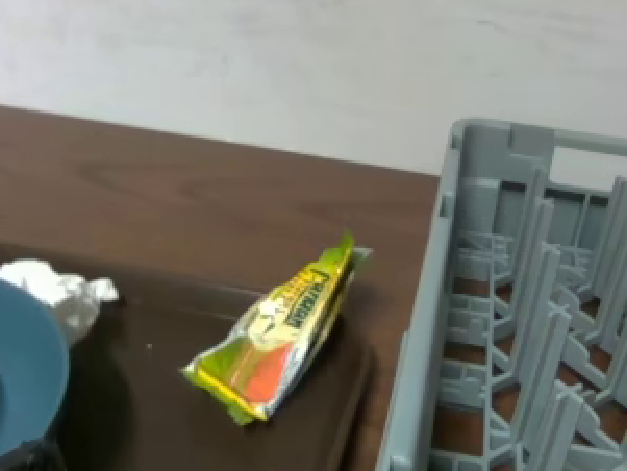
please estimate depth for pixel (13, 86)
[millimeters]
688 millimeters, roughly.

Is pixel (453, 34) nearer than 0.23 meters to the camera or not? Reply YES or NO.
NO

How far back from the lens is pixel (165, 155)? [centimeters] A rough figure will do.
It's roughly 61 centimeters from the lens.

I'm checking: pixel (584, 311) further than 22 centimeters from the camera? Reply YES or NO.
YES

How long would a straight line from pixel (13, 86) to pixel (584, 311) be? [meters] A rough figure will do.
About 0.57 meters.

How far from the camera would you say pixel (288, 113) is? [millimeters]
It's 619 millimeters away.

